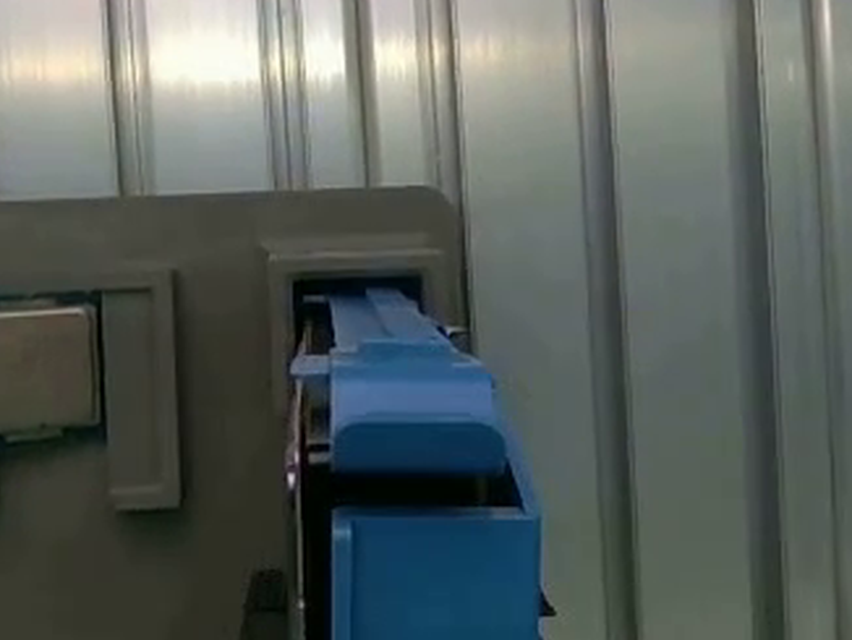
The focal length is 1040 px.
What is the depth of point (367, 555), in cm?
10.6
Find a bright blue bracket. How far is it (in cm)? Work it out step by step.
Location: (432, 583)
Edges: (333, 543), (539, 524)
Span in the image = √((539 - 333)² + (543 - 524)²) = 207 px
Actual span ≈ 2.1 cm
Distance from the camera = focal length · actual span / span in the image = 1040 · 2.1 / 207 = 10.6 cm
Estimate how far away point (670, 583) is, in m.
0.28
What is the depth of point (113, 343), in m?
0.25
